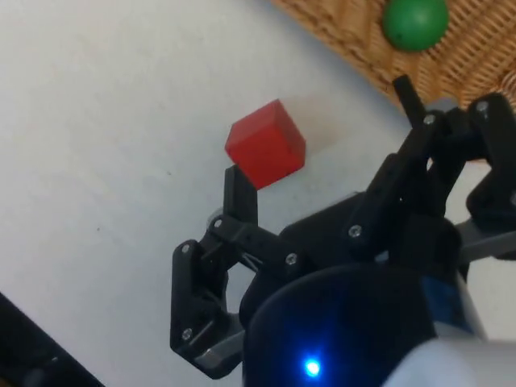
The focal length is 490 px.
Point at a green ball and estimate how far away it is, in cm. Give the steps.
Pixel: (414, 22)
Edge pixels: (382, 26), (447, 26)
Apparent size = 447 − 382 = 65 px
Physical size ≈ 4.4 cm
Depth = focal length × physical size / apparent size = 490 × 4.4 / 65 = 33.2 cm
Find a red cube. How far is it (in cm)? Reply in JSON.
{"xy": [264, 143], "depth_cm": 39.2}
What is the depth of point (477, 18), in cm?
35.9
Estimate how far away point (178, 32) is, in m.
0.400
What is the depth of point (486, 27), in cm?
36.2
